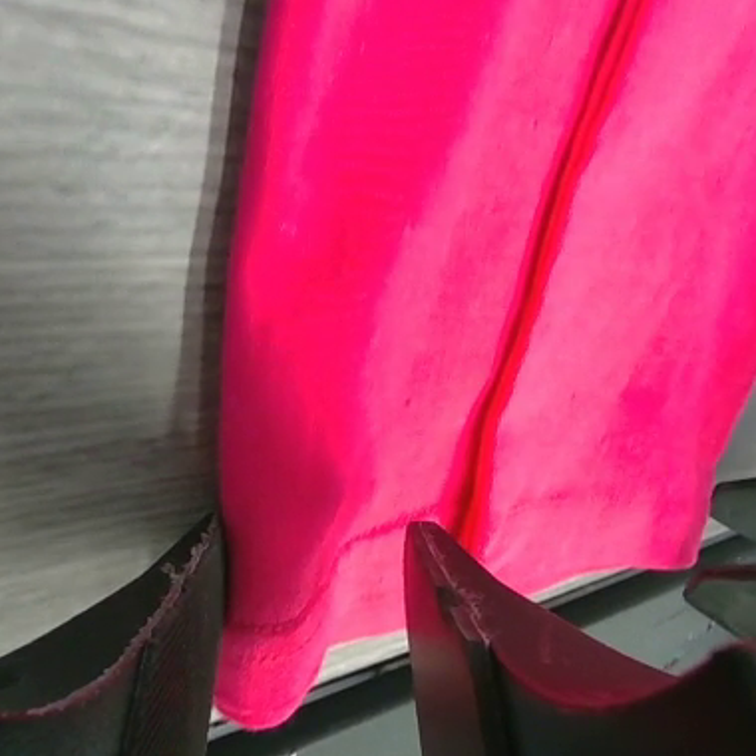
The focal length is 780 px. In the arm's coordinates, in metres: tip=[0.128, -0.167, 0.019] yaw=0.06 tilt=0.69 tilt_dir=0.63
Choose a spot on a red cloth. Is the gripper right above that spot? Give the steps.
Red cloth: pixel (544, 182)
Spot straight below the gripper: (318, 529)
Gap right in the picture: about 0.058 m
Gap up in the picture: about 0.057 m
Picture right, in the arm's axes = (cos(yaw), sin(yaw)) = (cos(0.06), sin(0.06)) = (0.998, 0.060)
Picture up, in the arm's axes = (-sin(yaw), cos(yaw)) = (-0.060, 0.998)
Move = gap right * picture right + gap up * picture up = 0.058 * (0.998, 0.060) + 0.057 * (-0.060, 0.998) = (0.054, 0.060) m
Target = tip + move = (0.128, -0.167) + (0.054, 0.060) = (0.182, -0.107) m
Length of the move = sqrt(0.054^2 + 0.060^2) = 0.081 m
Lined up (within 0.02 m)? 0.081 >= 0.02, so no
